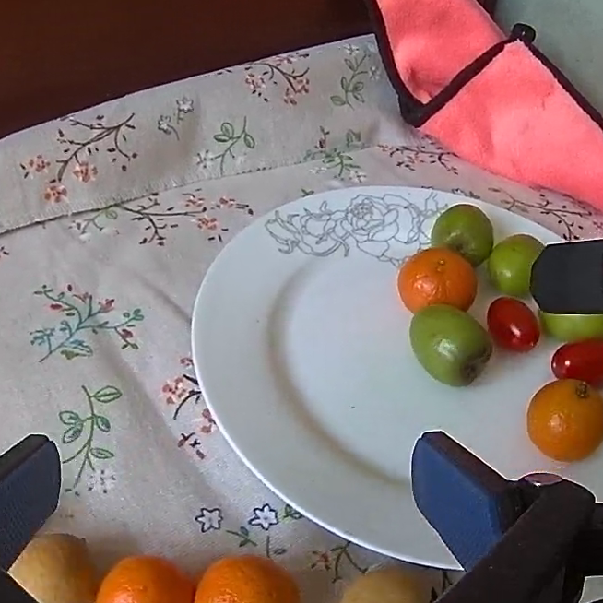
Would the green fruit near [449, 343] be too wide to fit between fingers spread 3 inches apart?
nope
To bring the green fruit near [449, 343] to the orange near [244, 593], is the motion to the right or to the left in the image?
left
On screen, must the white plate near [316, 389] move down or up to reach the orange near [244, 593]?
down
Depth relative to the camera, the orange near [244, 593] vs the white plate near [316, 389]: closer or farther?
closer
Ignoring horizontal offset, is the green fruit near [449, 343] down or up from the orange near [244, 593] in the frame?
up
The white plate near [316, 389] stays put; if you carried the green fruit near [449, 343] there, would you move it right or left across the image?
left
